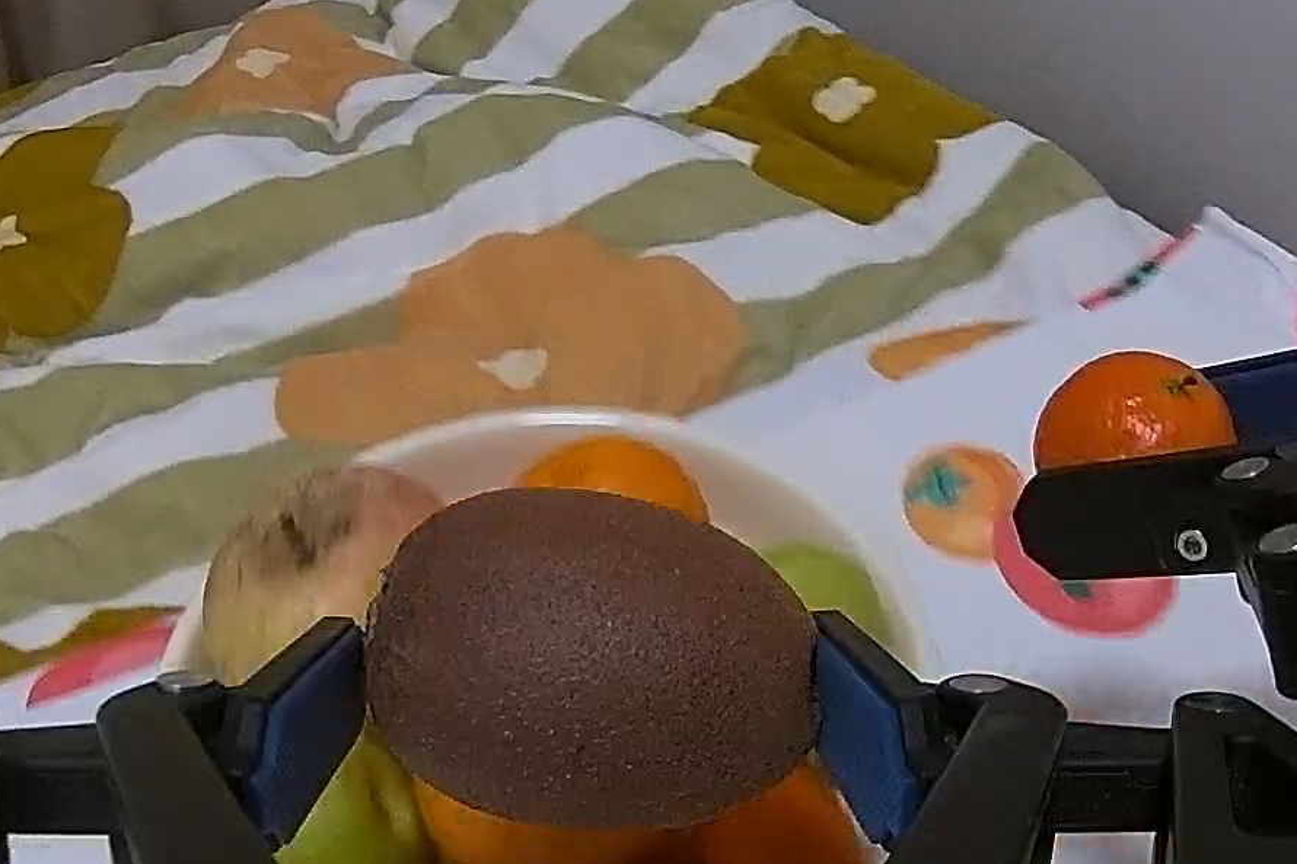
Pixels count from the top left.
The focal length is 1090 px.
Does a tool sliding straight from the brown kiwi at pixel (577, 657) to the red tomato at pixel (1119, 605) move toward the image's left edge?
No

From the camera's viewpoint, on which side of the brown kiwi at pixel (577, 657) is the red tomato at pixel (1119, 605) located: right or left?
Right

